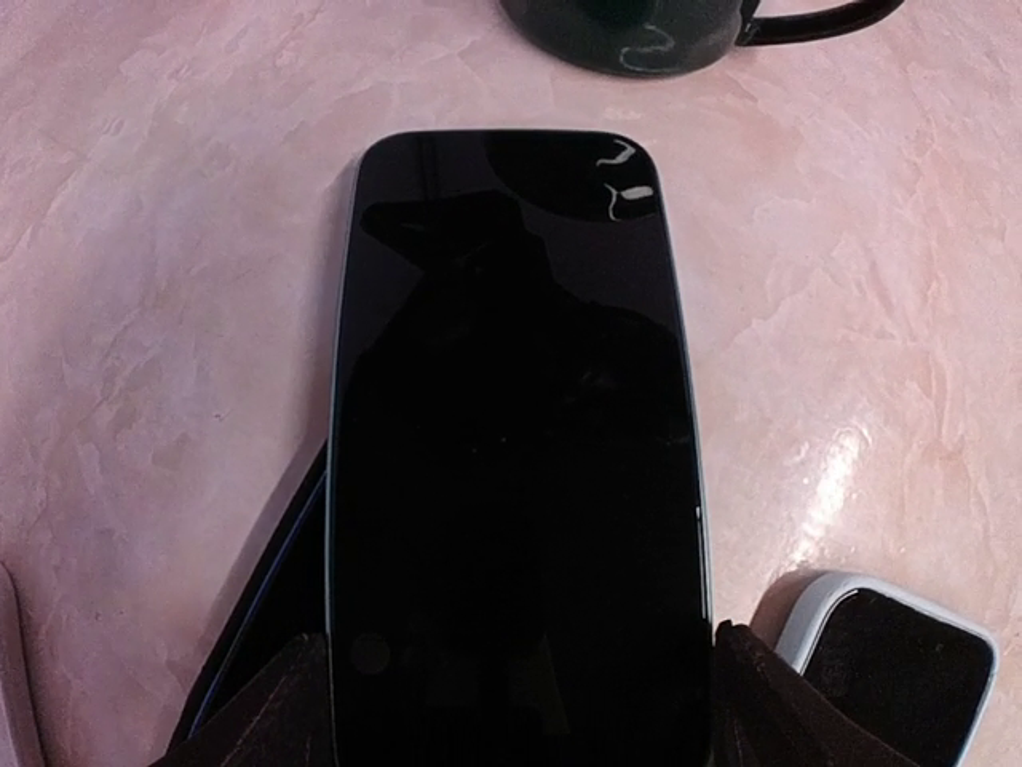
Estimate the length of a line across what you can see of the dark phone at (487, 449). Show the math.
True span ≈ 7.1 cm
Endpoints: (331, 449), (695, 449)
Span in pixels = 695 − 331 = 364 px
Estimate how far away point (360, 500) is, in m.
0.101
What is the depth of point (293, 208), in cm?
13.5
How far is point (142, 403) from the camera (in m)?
0.122
